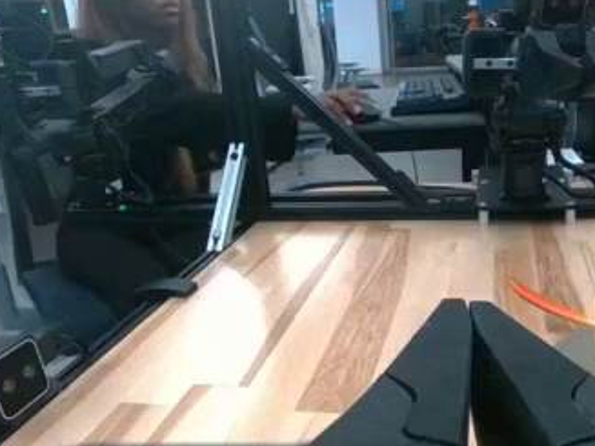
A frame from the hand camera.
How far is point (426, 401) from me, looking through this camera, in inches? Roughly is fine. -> Maybe 3 in.
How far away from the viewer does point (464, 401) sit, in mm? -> 67 mm.
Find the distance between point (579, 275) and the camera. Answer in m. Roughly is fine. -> It's about 0.54 m away.
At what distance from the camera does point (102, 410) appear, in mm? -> Somewhere near 446 mm.
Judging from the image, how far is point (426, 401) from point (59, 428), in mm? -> They're about 420 mm apart.
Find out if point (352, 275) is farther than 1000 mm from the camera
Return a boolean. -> False
